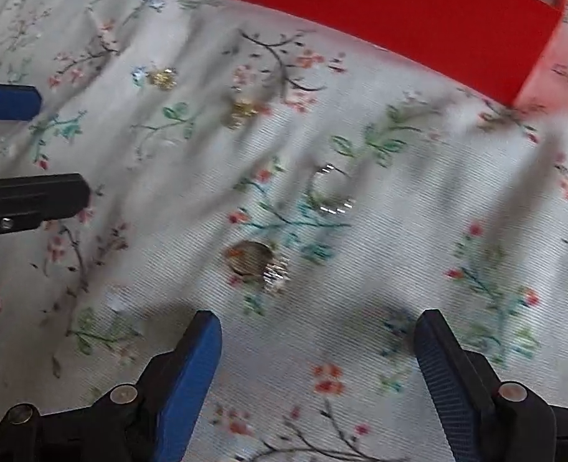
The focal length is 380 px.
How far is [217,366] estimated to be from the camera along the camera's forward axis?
0.116 metres

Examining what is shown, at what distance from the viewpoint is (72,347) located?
120 millimetres

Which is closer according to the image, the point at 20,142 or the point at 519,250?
the point at 519,250

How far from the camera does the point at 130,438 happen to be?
6.7 centimetres

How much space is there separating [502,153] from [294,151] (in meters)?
0.083

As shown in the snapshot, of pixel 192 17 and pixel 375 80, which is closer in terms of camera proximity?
pixel 375 80

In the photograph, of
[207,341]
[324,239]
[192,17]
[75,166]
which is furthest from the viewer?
[192,17]

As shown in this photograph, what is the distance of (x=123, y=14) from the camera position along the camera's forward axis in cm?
18.5

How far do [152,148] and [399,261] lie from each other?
109mm

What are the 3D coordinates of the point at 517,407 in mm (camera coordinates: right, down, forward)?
(48, 38, 64)

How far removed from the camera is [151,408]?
0.242ft

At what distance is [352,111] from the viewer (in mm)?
148

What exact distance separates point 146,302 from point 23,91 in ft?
0.447

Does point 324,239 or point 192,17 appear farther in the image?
point 192,17

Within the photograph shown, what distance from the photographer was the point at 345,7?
0.152m

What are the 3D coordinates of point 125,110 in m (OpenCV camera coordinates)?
(-0.075, -0.056, 0.163)

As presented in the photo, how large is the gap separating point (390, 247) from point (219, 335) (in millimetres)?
64

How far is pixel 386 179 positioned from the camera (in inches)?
5.40

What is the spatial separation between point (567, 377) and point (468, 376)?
6.0cm

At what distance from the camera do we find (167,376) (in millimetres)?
85

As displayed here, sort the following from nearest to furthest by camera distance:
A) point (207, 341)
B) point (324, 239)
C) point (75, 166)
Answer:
point (207, 341)
point (324, 239)
point (75, 166)

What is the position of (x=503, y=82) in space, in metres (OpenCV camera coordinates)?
(0.092, -0.063, 0.135)

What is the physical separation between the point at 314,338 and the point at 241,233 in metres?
0.045
